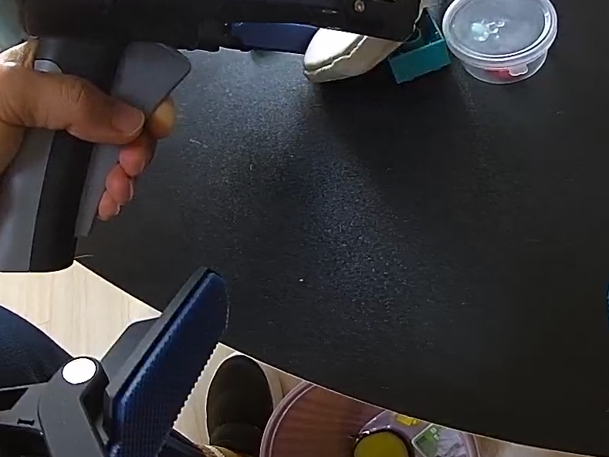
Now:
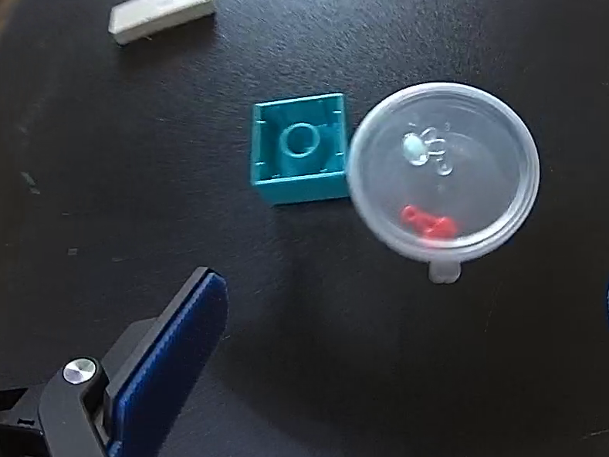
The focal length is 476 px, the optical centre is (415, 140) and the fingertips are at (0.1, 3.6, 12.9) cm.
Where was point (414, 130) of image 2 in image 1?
[476, 20]
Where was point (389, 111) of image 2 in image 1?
[458, 8]
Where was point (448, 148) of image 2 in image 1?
[499, 23]
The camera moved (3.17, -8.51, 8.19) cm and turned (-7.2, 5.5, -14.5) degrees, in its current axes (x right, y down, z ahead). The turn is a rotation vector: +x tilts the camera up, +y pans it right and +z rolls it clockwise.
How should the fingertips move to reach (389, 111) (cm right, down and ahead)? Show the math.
Match in image 1: (458, 8)
Lens distortion: small
With the camera's turn undone = (458, 8) rotated by (7.2, -5.5, 14.5) degrees = (454, -47)
Shift in y = -47 - 111 = -158 px
Pixels from centre = -47 - 140 = -187 px
Depth = (focal length * move down - pixels from centre * move ahead) / shift = (476 * (-8.51) - (-187) * 8.19) / (-158) = (-4050.76 - (-1531.53)) / (-158) = -2519.23 / (-158) = 15.9 cm
Right of the camera = (x - centre x) * depth / focal length = (389 - 415) * 15.9 / 476 = -0.9 cm
Down from the camera = (y - centre y) * depth / focal length = (111 - 140) * 15.9 / 476 = -1.0 cm
From the fingertips = (right, down, depth) - fingertips = (-0.9, -1.0, 15.9) - (0.1, 3.6, 12.9) = (-1.0, -4.6, 3.0) cm
If I closed now, would that point be between the fingertips? no
